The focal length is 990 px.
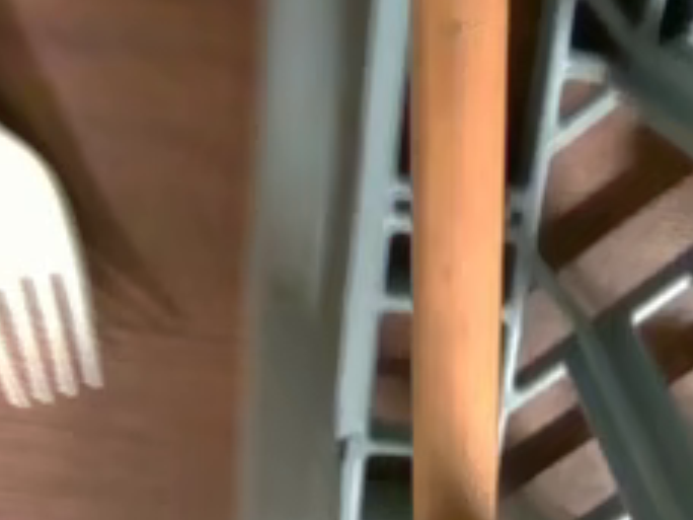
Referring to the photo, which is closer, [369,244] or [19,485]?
[369,244]

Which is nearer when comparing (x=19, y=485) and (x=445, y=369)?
(x=445, y=369)

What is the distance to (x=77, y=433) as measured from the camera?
218 millimetres

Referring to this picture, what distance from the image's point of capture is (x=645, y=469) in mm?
133

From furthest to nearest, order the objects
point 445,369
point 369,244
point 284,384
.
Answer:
point 284,384 > point 369,244 > point 445,369

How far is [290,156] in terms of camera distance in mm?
191

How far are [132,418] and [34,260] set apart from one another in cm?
3.9

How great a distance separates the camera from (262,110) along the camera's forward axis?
7.50 inches

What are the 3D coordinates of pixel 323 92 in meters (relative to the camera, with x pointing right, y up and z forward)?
(-0.004, 0.031, 0.186)

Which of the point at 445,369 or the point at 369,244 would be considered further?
the point at 369,244

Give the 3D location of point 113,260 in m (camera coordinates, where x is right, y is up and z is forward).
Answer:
(-0.046, 0.000, 0.203)

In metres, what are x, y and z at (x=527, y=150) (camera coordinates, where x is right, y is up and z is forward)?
(0.032, 0.019, 0.173)

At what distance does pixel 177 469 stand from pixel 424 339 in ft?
0.473

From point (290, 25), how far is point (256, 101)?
16mm

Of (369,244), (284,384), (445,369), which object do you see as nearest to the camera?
(445,369)

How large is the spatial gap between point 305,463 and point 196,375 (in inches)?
1.16

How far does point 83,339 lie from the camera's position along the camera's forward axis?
210 millimetres

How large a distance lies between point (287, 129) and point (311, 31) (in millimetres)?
19

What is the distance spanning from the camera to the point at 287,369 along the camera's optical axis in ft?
0.665

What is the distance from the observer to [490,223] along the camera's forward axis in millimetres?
85

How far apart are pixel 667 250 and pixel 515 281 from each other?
0.106 feet

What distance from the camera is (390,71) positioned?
0.174m

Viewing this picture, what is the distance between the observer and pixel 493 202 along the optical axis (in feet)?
0.280
